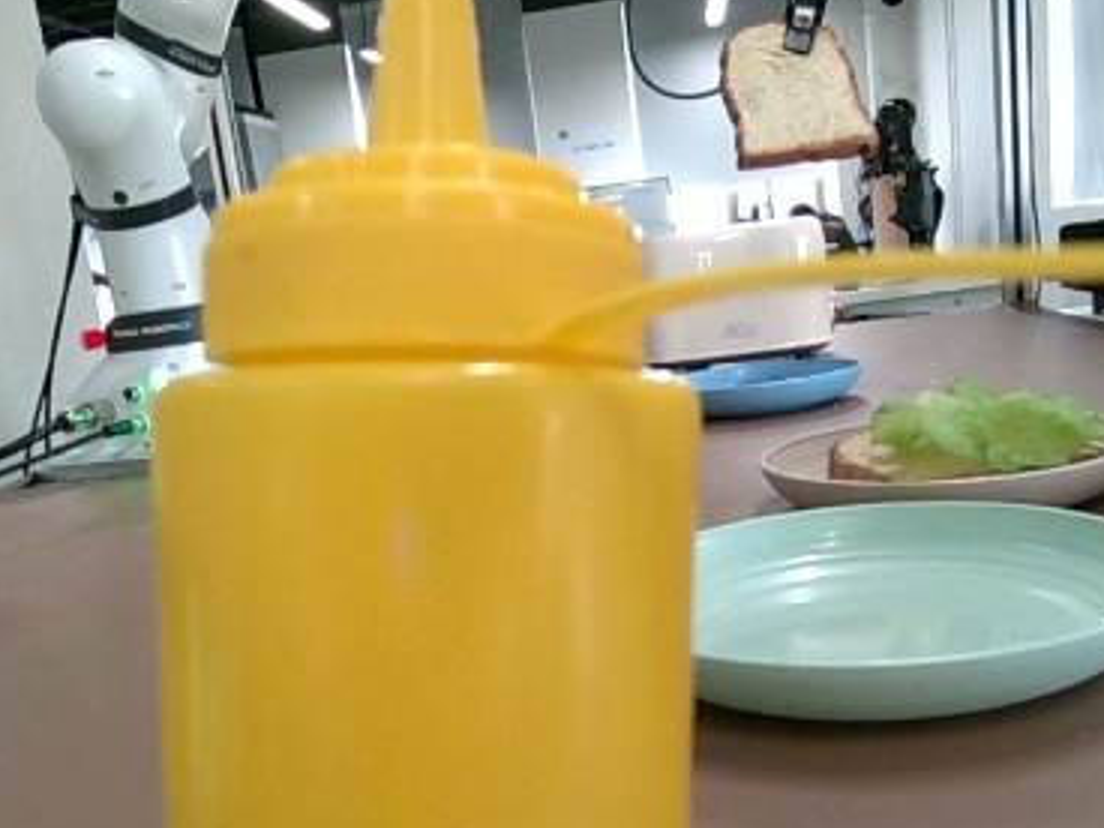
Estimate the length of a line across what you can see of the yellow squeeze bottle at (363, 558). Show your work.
Real size ≈ 4.5 cm
Opposite edges: (163, 558), (688, 558)
Size in pixels = 688 - 163 = 525 px
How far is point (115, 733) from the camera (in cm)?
42.4
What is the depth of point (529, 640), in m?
0.091
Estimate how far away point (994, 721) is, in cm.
33.6
